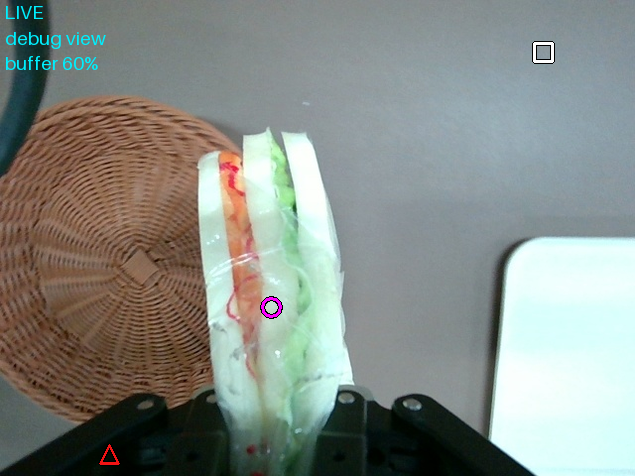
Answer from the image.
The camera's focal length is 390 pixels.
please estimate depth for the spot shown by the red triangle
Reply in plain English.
I'd say 90 mm.

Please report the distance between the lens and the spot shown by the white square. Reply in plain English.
Looks like 340 mm.

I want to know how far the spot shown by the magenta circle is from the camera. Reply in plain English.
About 110 mm from the camera.

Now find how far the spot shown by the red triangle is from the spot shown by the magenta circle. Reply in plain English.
I get 52 mm.

